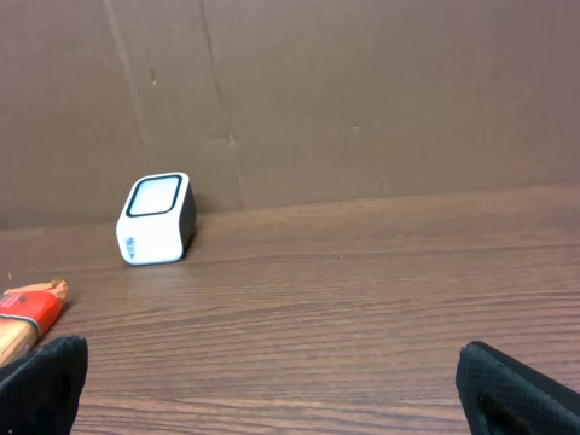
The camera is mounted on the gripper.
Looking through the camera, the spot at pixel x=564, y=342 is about 32 centimeters away.
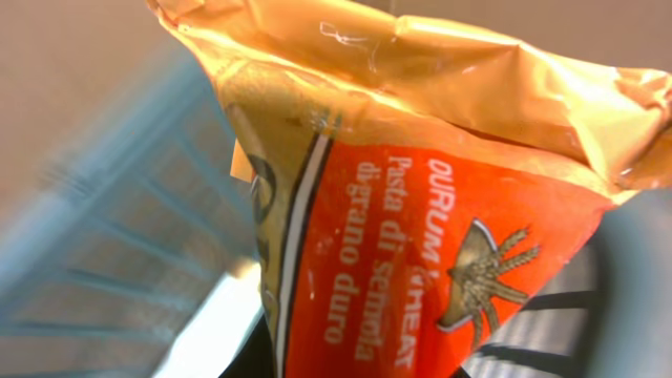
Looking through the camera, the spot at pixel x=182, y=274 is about 32 centimeters away.
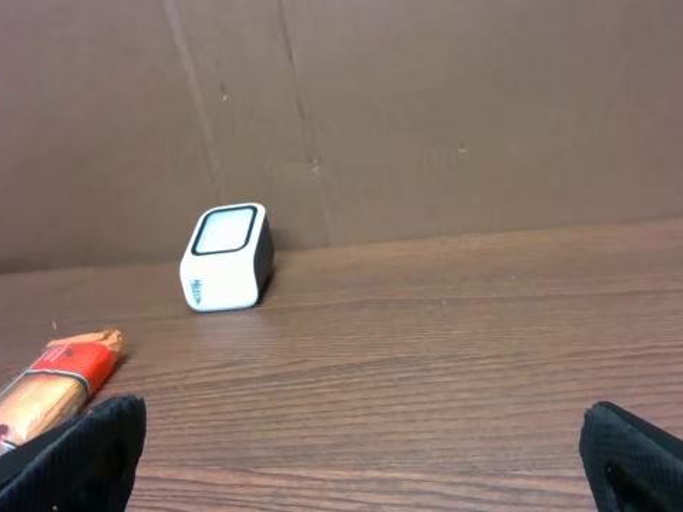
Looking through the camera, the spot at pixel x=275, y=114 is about 61 centimeters away.
